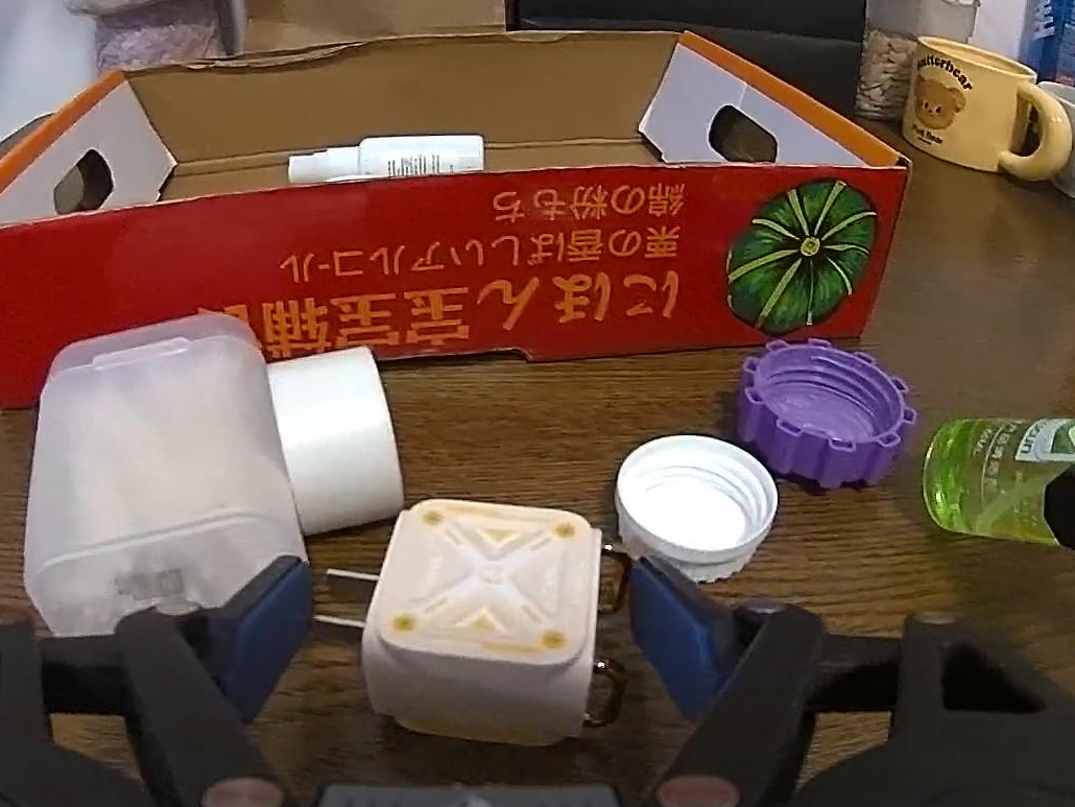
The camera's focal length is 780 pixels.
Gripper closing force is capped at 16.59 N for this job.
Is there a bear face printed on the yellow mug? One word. Yes
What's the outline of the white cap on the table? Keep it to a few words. Round, with a ridged edge.
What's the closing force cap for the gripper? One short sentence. The closing force is capped at 16.59 N.
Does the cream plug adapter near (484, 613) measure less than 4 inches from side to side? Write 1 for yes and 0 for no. 1
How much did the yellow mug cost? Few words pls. Can't tell from a photo.
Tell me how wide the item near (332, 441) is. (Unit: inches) 1
